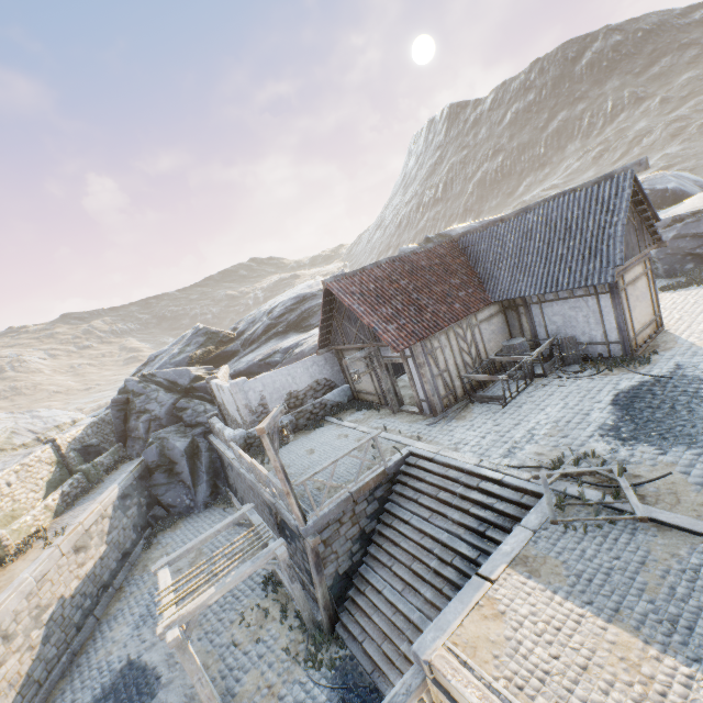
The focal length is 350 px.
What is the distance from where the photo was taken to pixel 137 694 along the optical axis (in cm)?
1009

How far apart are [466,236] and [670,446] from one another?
469 inches

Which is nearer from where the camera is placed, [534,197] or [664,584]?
[664,584]

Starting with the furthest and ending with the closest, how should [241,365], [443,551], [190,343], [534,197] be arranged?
1. [534,197]
2. [190,343]
3. [241,365]
4. [443,551]

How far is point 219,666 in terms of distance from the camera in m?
10.1

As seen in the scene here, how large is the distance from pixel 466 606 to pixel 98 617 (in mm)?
15544

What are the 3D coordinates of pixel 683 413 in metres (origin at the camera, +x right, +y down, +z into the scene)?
(8.00, 1.49, 8.46)

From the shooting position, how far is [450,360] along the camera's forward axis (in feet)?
43.2

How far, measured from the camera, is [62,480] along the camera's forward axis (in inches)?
741

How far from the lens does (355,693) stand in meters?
8.18

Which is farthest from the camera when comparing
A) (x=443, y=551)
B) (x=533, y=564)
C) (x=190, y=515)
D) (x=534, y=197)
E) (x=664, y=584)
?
(x=534, y=197)

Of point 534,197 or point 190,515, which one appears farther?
point 534,197

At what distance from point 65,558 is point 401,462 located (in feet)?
44.5

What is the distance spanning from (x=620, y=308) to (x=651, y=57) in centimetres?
9986

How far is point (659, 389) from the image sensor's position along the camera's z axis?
974cm

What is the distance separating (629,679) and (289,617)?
9379 millimetres

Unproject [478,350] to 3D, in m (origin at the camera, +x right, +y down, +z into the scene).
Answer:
(5.04, -0.02, 13.96)

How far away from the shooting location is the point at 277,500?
35.2 ft

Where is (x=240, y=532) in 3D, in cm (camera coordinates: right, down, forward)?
(-512, 831, 1616)

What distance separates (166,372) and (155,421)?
3770mm

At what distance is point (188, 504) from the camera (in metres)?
19.7

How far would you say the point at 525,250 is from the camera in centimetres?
1372
